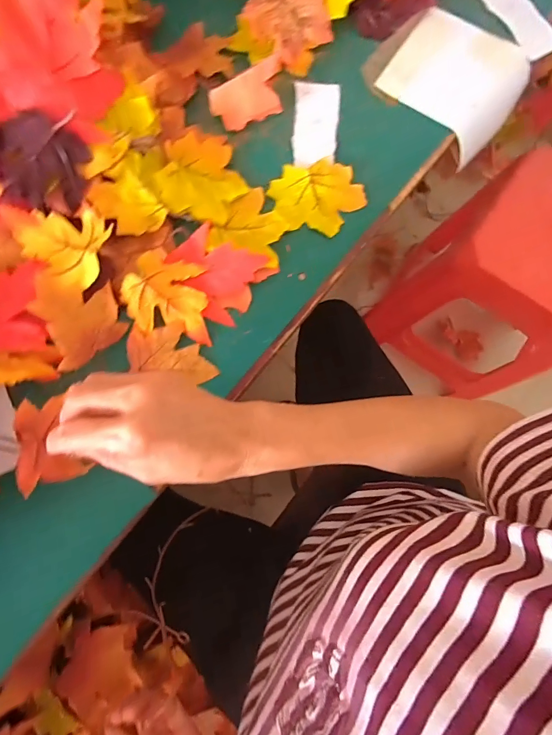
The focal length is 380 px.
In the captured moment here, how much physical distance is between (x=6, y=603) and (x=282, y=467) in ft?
1.000

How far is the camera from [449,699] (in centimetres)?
16.8

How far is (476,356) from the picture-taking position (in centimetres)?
111.5

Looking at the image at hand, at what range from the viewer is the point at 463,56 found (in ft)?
1.484

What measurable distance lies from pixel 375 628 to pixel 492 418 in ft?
0.645

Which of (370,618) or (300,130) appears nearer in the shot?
(370,618)

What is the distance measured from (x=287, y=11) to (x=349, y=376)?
1.625ft

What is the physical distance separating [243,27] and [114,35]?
15.0cm

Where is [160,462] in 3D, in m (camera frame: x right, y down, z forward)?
(-0.072, 0.059, 0.233)

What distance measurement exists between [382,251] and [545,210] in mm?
504

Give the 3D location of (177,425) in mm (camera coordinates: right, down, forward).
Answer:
(-60, 35, 228)

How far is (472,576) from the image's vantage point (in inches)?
7.80

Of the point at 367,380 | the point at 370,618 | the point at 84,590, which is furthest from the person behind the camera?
the point at 367,380

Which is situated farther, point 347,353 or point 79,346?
point 347,353

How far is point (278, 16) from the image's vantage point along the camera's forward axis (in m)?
0.412

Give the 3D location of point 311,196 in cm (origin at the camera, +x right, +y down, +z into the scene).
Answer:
(3.5, -17.7, 39.1)

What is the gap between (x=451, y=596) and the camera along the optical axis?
20.0cm

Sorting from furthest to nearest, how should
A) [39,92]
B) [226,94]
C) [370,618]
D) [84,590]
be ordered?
[84,590], [226,94], [39,92], [370,618]

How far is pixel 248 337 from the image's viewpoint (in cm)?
35.6

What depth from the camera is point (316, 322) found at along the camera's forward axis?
27.51 inches

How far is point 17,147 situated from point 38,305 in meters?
0.143

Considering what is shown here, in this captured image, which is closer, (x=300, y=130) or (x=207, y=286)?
(x=207, y=286)

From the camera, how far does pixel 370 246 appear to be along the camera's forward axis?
44.69 inches
